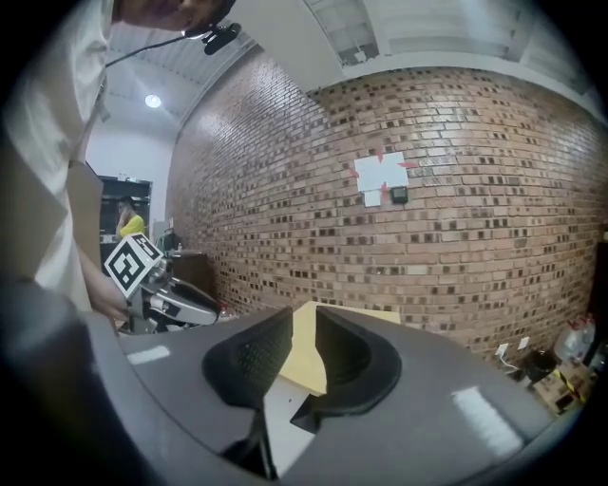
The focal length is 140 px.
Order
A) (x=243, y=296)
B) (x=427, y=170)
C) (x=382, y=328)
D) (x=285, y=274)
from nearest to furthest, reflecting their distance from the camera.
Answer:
(x=382, y=328), (x=427, y=170), (x=285, y=274), (x=243, y=296)

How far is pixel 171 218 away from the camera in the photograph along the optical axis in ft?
9.67

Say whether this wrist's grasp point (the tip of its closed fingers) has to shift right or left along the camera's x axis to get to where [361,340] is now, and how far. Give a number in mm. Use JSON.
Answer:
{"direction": "right", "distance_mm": 36}

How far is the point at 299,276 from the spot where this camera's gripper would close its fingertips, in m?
0.98

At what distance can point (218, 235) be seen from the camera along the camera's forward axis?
1.63 meters

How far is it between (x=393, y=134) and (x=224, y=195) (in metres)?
1.74

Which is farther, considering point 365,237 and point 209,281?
point 209,281

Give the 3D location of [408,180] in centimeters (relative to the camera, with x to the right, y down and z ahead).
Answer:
(59.4, -32.5, 67.8)

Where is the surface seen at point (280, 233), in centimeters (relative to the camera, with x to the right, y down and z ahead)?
(-19.1, -3.9, 113.1)

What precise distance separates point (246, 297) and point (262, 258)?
1.726 feet

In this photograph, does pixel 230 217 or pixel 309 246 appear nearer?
pixel 309 246

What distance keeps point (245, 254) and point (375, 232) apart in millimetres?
1176

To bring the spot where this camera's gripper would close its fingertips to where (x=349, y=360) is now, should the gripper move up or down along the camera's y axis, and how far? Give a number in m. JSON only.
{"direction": "down", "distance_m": 0.018}

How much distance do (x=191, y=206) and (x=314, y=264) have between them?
2.52m

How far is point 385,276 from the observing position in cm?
76.4

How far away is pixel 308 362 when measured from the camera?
43.7 centimetres

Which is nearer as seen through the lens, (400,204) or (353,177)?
(400,204)

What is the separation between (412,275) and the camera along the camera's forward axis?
2.247 feet

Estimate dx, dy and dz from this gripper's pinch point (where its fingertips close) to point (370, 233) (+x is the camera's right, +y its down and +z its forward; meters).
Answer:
(0.400, -0.076, 0.695)

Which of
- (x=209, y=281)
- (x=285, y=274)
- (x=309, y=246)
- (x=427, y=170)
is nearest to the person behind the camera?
(x=427, y=170)

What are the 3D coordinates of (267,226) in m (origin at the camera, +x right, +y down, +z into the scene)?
(-0.319, -0.099, 1.202)

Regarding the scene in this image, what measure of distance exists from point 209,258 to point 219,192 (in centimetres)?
92.4

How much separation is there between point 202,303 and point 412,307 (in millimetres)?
985

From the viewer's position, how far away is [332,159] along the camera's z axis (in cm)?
89.8

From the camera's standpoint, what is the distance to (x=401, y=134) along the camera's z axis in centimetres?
66.6

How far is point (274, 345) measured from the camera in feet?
0.27

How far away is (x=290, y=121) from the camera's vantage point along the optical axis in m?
1.06
